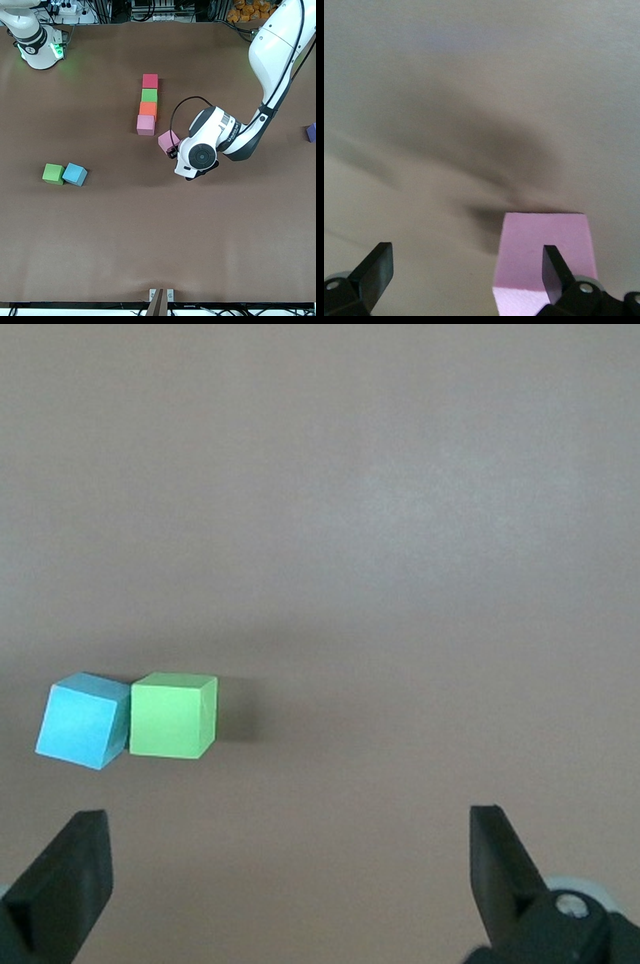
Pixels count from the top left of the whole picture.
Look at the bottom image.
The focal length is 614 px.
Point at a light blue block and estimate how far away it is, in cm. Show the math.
Position in the image: (84, 723)
Edges: (76, 764), (97, 677)
Size in the image = √((97 − 76)² + (764 − 677)²) = 89 px
Real size ≈ 7.7 cm
Distance = focal length × real size / size in the image = 614 × 7.7 / 89 = 53.1 cm
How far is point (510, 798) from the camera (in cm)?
57.5
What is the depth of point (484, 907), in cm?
13.6
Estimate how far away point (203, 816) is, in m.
0.579
